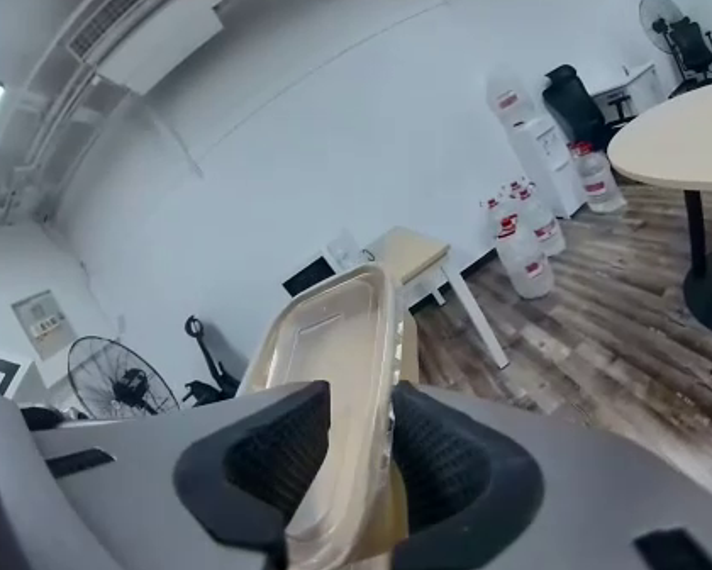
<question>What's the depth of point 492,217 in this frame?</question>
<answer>6.4 feet</answer>
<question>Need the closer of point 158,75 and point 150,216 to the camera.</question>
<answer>point 158,75</answer>
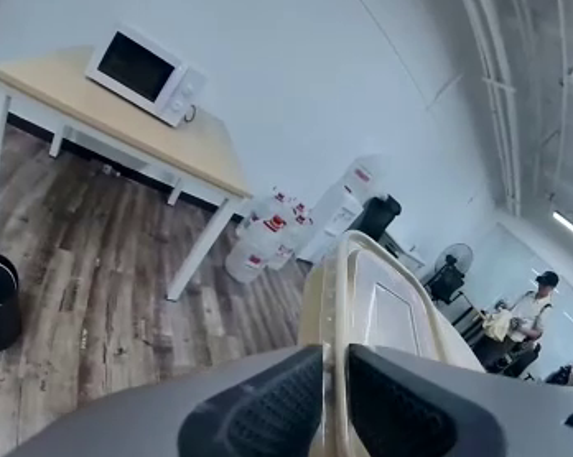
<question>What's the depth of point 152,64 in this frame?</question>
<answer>2.9 feet</answer>
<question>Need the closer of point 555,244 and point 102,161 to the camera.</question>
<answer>point 102,161</answer>
